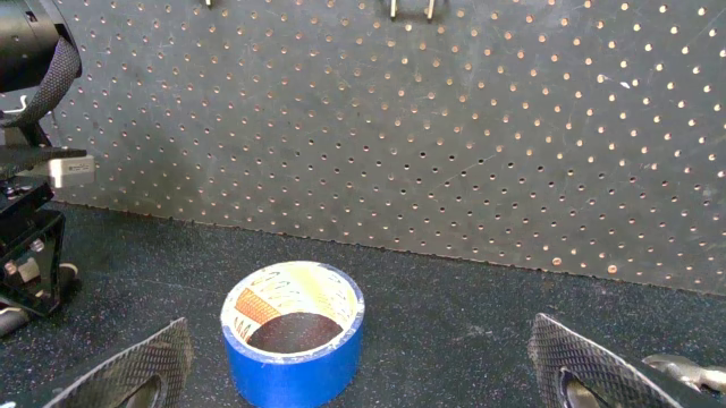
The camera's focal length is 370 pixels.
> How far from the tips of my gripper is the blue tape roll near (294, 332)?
19.8 centimeters
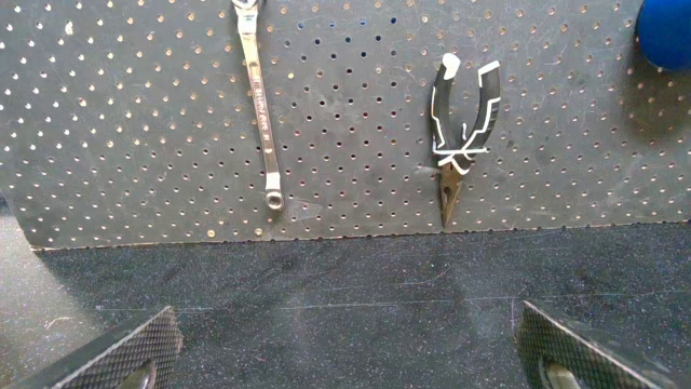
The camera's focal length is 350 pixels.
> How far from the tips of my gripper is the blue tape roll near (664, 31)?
35.9 centimeters
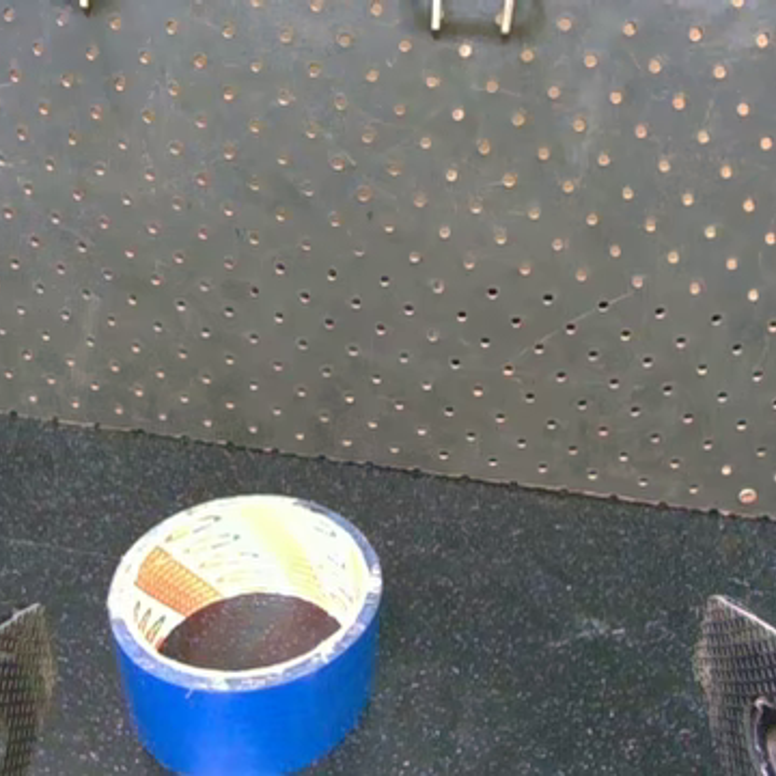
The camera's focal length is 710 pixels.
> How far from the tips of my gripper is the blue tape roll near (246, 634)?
19.6 centimeters
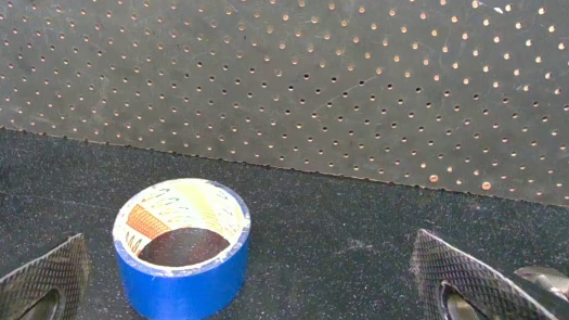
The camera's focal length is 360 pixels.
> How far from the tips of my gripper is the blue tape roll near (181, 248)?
19.7 centimeters
